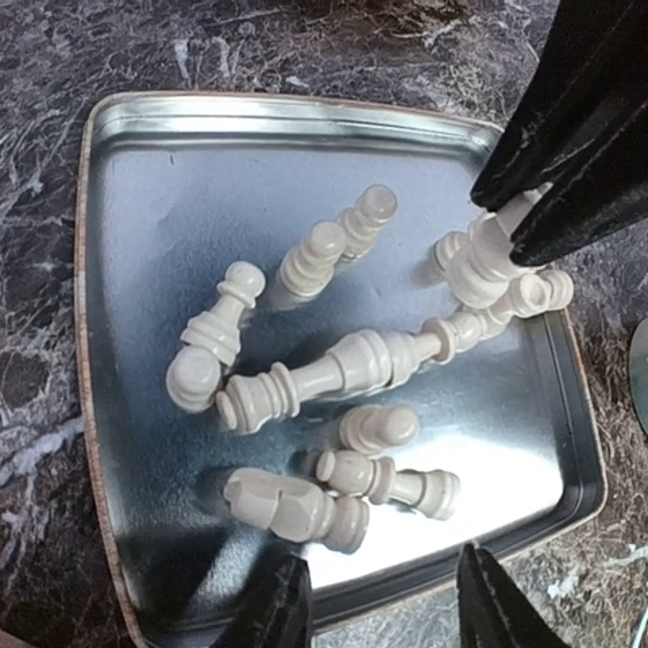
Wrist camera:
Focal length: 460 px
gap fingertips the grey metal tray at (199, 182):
13cm
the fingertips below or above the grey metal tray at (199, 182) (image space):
below
